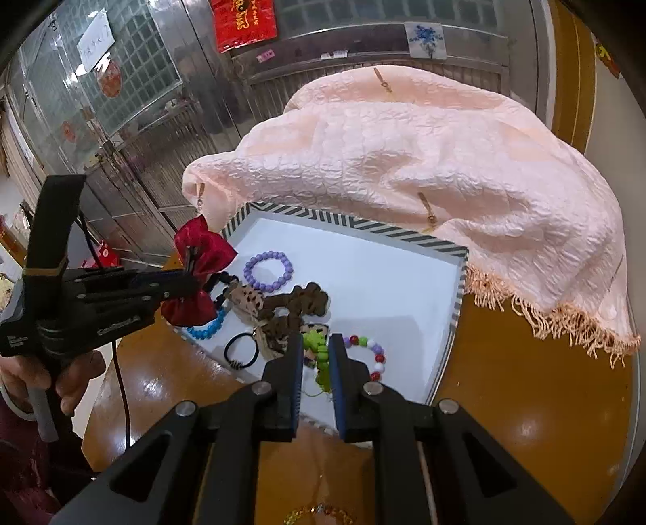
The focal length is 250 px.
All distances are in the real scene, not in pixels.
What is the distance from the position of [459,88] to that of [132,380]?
2.360 ft

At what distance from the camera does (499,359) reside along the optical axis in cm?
19.5

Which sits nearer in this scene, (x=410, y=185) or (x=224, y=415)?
(x=224, y=415)

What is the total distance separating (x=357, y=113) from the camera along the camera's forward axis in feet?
1.090

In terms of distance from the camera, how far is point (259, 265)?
0.343 meters

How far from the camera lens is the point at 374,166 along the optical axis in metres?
0.287

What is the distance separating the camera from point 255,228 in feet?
1.276

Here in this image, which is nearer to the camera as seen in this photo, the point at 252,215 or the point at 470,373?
the point at 470,373

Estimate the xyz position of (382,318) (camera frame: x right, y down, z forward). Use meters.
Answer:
(0.076, 0.045, 0.256)

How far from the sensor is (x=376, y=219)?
1.024 ft

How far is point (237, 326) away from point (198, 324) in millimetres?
93

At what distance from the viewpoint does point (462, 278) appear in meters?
0.225

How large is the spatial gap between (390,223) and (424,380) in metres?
0.199

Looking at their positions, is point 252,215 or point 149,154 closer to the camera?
point 252,215

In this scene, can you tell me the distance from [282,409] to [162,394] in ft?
0.966

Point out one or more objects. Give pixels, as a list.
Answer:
- green beaded chain [319, 351]
- round wooden table [525, 404]

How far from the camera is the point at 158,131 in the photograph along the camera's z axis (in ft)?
2.209

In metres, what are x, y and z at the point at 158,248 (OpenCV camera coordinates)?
(-1.115, -0.202, 1.535)
